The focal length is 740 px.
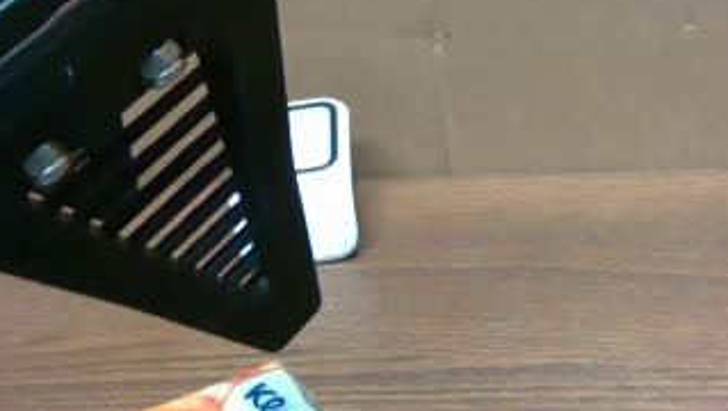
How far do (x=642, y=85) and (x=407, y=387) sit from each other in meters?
0.317

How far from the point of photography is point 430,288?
1.595 feet

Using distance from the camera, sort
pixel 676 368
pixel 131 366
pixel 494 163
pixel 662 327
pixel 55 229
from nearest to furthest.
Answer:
pixel 55 229, pixel 676 368, pixel 662 327, pixel 131 366, pixel 494 163

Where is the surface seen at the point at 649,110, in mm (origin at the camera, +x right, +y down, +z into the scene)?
(223, -74, 574)

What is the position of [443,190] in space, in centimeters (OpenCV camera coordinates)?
(6.8, -1.2, 62.4)

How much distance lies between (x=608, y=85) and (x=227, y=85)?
1.686 ft

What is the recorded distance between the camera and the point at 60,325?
0.521 metres

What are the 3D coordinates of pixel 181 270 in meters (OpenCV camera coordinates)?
(-0.030, 0.011, 0.124)

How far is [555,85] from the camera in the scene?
1.932 ft

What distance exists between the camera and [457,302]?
0.466m

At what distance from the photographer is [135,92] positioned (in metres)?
0.104

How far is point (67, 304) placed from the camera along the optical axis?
21.55 inches

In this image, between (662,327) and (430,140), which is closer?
(662,327)

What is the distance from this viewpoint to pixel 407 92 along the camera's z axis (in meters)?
0.632

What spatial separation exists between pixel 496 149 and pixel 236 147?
52.8cm

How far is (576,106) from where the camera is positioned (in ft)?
1.941

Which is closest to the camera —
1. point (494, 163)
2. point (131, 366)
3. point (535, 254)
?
point (131, 366)

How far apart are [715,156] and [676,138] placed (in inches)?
1.30

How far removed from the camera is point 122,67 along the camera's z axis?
0.333 ft

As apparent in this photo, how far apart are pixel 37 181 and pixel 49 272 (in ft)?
0.046

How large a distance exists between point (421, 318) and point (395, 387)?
65 mm

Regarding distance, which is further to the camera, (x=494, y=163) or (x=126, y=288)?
(x=494, y=163)

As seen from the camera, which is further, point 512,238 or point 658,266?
point 512,238
